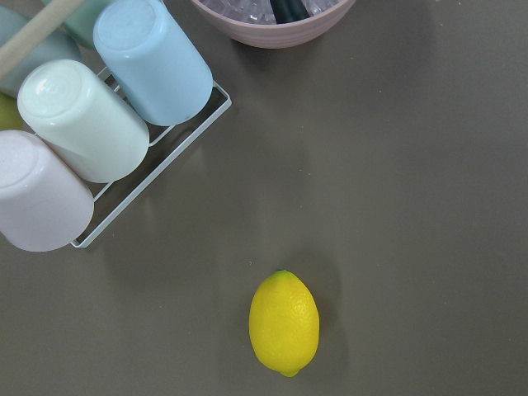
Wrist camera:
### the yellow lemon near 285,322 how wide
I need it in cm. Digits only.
6.4

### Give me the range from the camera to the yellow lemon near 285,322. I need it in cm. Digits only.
33.1

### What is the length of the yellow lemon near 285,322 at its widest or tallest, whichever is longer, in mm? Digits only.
93

